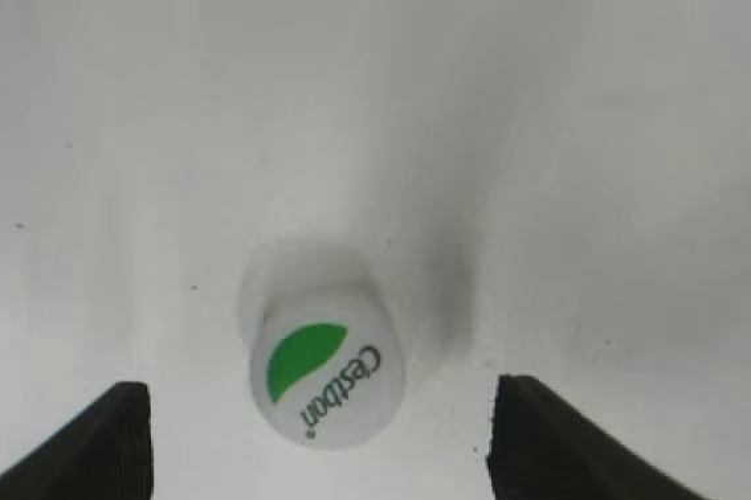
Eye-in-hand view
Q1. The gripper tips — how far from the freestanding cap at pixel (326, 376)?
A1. 1.0 cm away.

